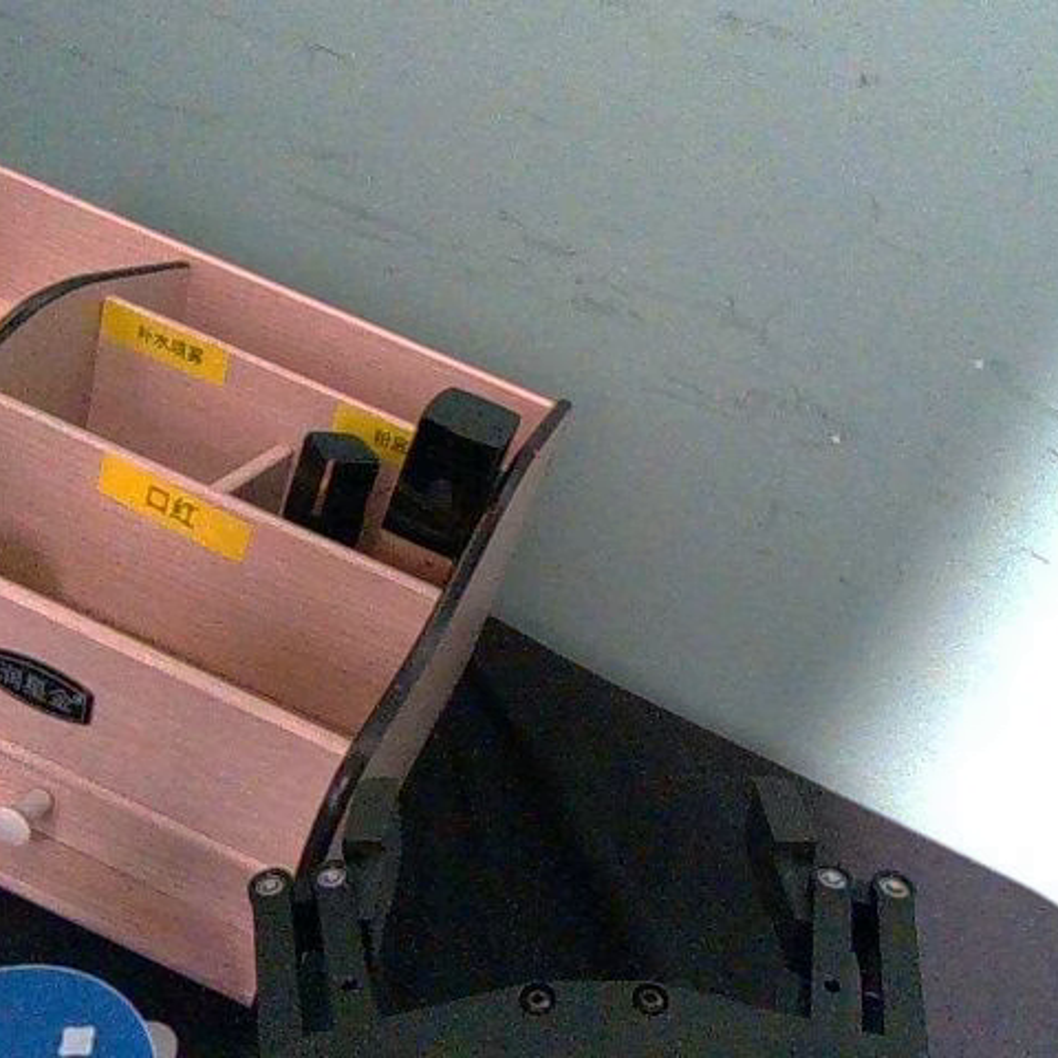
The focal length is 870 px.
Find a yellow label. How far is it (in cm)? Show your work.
Position in the image: (126, 483)
Opposite edges: (101, 470), (248, 547)
Apparent size = √((248 − 101)² + (547 − 470)²) = 166 px
Real size ≈ 5.0 cm
Distance from the camera = focal length × real size ÷ apparent size = 870 × 5.0 ÷ 166 = 26.2 cm
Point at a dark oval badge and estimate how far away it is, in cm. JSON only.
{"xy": [18, 673], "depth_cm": 21.9}
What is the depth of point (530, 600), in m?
0.447
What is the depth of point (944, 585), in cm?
38.7
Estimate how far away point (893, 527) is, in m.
0.385
